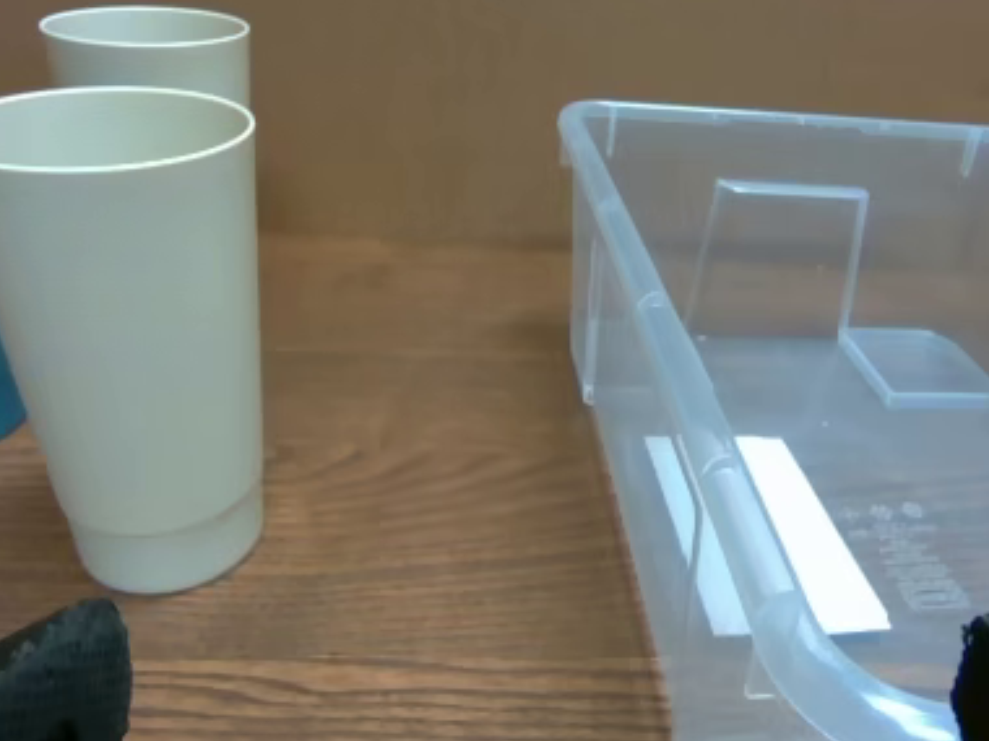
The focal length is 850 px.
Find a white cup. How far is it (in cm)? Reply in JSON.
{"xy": [97, 172], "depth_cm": 22.3}
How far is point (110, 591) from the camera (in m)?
0.310
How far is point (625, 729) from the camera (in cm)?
27.8
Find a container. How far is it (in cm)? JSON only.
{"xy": [891, 300], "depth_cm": 51.4}
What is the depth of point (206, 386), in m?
0.276
